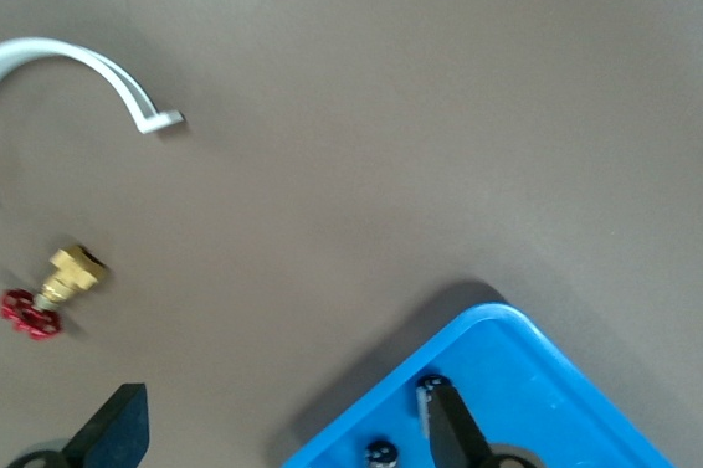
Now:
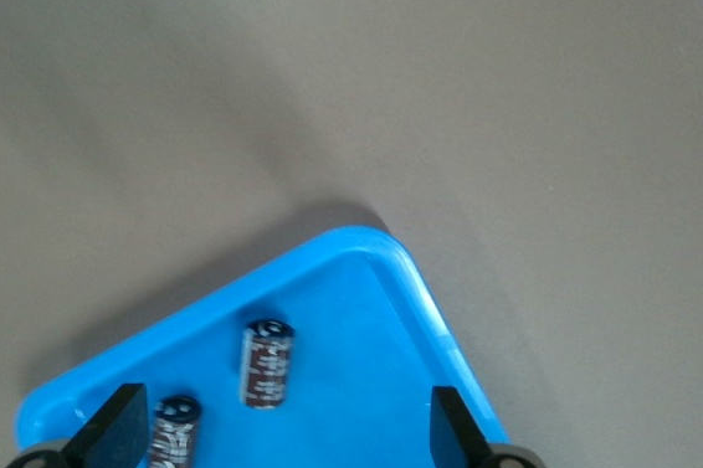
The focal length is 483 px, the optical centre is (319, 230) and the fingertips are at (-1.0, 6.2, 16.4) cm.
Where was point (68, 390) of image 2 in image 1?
[306, 459]
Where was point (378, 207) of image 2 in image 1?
[489, 280]
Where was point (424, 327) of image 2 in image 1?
[555, 368]
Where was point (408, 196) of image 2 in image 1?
[511, 269]
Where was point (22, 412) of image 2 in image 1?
out of view
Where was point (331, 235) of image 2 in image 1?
[468, 313]
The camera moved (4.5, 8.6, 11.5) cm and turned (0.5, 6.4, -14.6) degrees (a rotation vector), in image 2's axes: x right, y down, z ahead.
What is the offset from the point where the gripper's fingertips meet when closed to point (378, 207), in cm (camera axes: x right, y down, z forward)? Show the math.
Same point in image 1: (489, 280)
Lens distortion: small
Without the rotation = (489, 280) rotated by (-0.5, -6.4, 14.6) degrees = (413, 316)
Disparity in y = 316 − 207 = 109 px
Pixels from centre = 316 − 230 = 86 px
Depth = (focal length × move down − pixels from centre × move ahead) / disparity = (483 × 8.6 − 86 × 11.5) / 109 = (4153.8 − 989) / 109 = 3164.8 / 109 = 29.0 cm
Right of the camera = (x − centre x) × depth / focal length = (378 − 319) × 29.0 / 483 = 3.5 cm
Down from the camera = (y − centre y) × depth / focal length = (207 − 230) × 29.0 / 483 = -1.4 cm
Offset = (right, down, depth) − fingertips = (3.5, -1.4, 29.0) − (-1.0, 6.2, 16.4) = (4.5, -7.6, 12.6) cm
Would closing now pinch that exact spot? no
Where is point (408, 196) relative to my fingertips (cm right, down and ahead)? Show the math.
Same point in image 1: (511, 269)
Lens distortion: small
Without the rotation = (511, 269) rotated by (-0.5, -6.4, 14.6) degrees = (436, 311)
Disparity in y = 311 − 196 = 115 px
Pixels from centre = 311 − 230 = 81 px
Depth = (focal length × move down − pixels from centre × move ahead) / disparity = (483 × 8.6 − 81 × 11.5) / 115 = (4153.8 − 931.5) / 115 = 3222.3 / 115 = 28.0 cm
Right of the camera = (x − centre x) × depth / focal length = (408 − 319) × 28.0 / 483 = 5.2 cm
Down from the camera = (y − centre y) × depth / focal length = (196 − 230) × 28.0 / 483 = -2.0 cm
Offset = (right, down, depth) − fingertips = (5.2, -2.0, 28.0) − (-1.0, 6.2, 16.4) = (6.2, -8.2, 11.6) cm
Would closing now pinch that exact spot? no
